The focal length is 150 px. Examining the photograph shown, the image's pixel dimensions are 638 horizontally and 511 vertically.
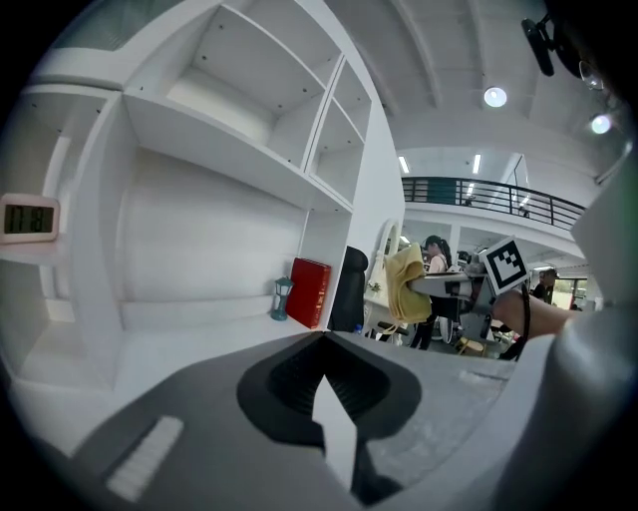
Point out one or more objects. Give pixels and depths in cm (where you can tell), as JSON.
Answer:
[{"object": "cloth", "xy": [408, 284], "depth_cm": 24.8}, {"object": "small digital clock", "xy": [28, 218]}]

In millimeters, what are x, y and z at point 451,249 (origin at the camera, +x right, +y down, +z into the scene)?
(3108, -184, 2938)

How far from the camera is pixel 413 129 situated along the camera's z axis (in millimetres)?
2938

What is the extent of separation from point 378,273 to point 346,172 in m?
1.096

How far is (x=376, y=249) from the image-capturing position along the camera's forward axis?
144.5cm

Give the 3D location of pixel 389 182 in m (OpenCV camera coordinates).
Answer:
(0.735, -0.807, 1.445)

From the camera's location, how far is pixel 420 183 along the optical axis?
351.6 centimetres

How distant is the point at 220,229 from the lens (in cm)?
44.8

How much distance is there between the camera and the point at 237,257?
20.31 inches

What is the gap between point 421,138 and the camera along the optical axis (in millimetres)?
3064

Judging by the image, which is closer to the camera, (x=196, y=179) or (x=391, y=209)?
(x=196, y=179)

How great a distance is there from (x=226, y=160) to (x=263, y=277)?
0.462 m

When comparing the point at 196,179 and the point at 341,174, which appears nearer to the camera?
the point at 196,179

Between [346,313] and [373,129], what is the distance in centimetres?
146.7

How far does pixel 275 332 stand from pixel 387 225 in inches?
56.74

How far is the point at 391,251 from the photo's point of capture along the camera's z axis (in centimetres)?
185.0

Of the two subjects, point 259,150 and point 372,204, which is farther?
point 372,204

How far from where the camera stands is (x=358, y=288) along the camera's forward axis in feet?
3.643
